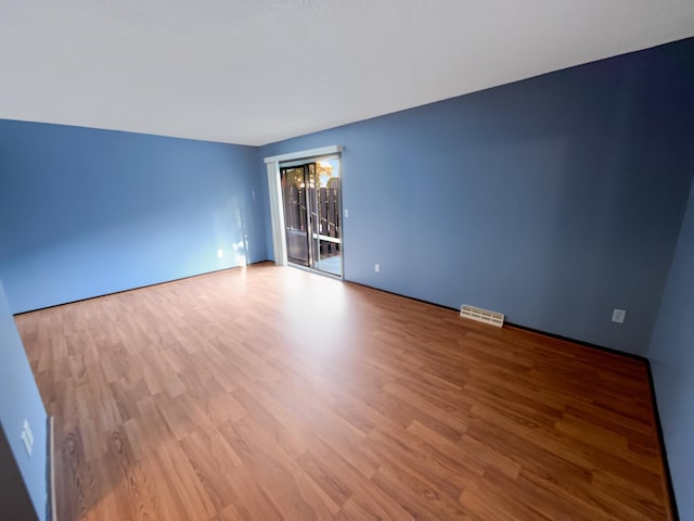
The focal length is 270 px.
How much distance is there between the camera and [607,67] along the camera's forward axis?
202 cm

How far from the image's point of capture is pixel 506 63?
2053 millimetres

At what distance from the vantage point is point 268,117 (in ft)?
10.9

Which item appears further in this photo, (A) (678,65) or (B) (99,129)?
(B) (99,129)

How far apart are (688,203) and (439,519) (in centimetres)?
255

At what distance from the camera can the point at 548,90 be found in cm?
227

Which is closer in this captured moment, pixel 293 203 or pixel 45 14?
pixel 45 14

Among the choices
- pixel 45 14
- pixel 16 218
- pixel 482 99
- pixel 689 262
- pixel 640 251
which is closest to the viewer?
pixel 45 14

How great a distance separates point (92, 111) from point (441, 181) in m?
3.87

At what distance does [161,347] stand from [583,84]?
14.0ft

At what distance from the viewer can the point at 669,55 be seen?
1.82 metres

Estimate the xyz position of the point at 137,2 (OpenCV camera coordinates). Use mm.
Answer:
(-1030, -1264, 1313)

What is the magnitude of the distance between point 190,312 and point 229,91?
98.7 inches

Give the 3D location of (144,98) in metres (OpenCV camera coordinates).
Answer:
(-1.94, -1.56, 2.57)

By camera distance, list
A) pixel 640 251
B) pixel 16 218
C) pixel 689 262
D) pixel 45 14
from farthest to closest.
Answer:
pixel 16 218, pixel 640 251, pixel 689 262, pixel 45 14

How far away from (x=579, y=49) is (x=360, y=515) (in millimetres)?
3102

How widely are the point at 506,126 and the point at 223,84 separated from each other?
2.59 m

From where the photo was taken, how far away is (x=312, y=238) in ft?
17.0

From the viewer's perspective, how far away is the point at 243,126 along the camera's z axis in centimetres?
372

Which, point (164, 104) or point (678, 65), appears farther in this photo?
point (164, 104)

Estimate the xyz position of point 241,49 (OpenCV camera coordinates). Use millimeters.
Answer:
(-698, -1392, 1766)

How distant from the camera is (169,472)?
1.38 meters

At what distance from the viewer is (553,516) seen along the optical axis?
116 centimetres
